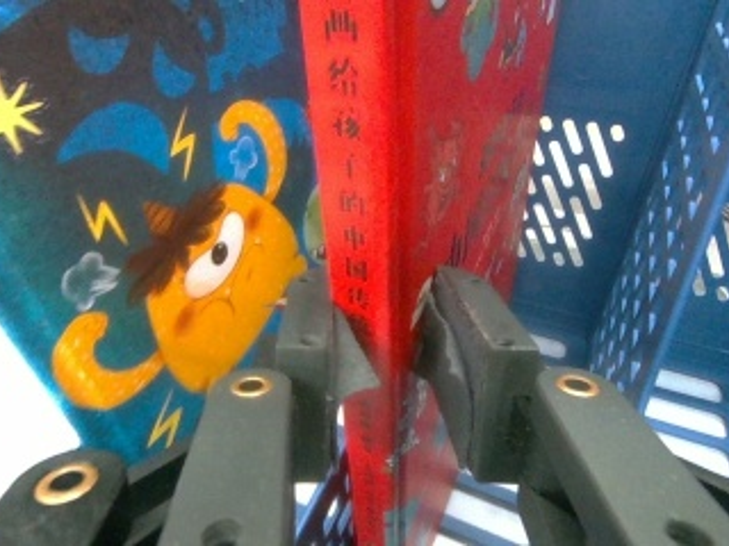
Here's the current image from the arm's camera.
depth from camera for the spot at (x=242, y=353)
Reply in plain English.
In camera coordinates, the spot at (x=242, y=353) has a depth of 0.204 meters.
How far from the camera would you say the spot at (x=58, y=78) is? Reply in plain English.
In this image, the depth of the spot at (x=58, y=78) is roughly 0.117 meters.
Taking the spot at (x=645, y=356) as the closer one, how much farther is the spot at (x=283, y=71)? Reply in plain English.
Seen from the camera, the spot at (x=283, y=71) lies further off than the spot at (x=645, y=356) by about 0.033 meters.
